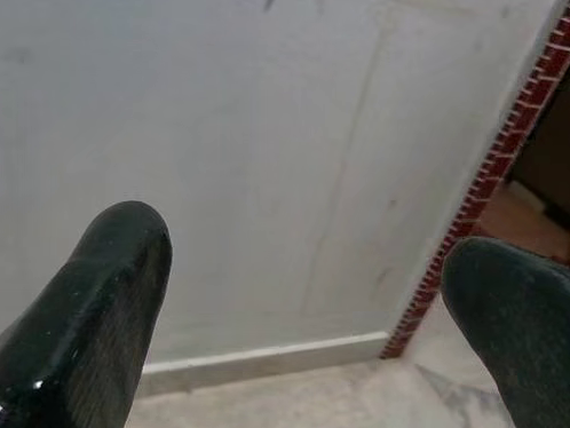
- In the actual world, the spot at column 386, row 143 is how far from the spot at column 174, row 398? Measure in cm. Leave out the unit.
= 65.8
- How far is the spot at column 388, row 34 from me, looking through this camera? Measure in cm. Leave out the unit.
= 70.7
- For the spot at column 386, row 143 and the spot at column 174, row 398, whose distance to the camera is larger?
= spot at column 174, row 398
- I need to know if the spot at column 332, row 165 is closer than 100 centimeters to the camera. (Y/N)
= Y
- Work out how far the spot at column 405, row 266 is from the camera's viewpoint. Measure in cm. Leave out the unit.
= 102.8
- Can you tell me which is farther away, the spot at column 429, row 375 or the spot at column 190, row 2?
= spot at column 429, row 375
